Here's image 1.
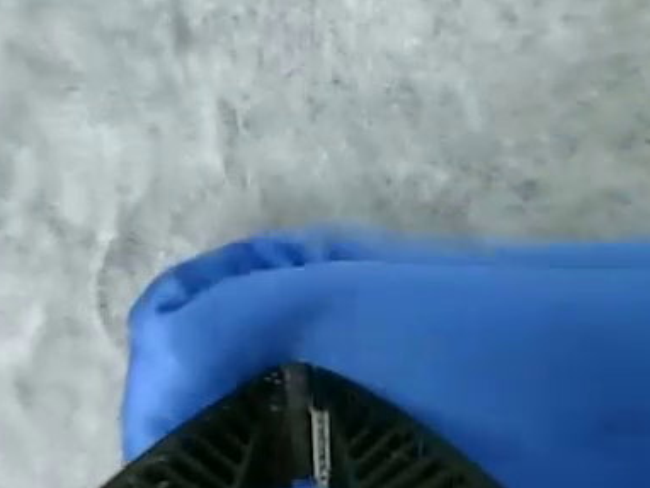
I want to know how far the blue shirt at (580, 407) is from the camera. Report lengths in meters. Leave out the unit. 0.129
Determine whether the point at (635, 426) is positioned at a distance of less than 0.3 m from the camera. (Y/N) Y
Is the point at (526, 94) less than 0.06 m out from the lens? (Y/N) N
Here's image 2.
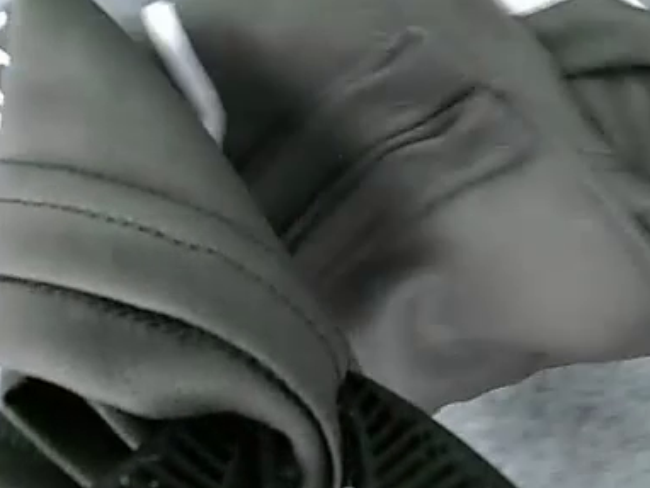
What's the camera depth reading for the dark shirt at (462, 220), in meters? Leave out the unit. 0.179
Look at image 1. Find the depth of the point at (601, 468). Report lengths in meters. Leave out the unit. 0.130
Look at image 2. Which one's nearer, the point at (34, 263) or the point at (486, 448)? point at (34, 263)
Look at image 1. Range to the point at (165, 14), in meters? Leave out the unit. 0.124
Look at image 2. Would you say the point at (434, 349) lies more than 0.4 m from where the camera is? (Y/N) N
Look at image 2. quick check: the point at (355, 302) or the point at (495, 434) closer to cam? point at (355, 302)
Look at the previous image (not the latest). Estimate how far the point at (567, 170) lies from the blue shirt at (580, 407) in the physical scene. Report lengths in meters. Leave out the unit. 0.040
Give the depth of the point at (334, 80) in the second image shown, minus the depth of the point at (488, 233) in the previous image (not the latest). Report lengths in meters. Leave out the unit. 0.043
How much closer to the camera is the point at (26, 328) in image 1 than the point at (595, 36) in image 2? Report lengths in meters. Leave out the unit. 0.041
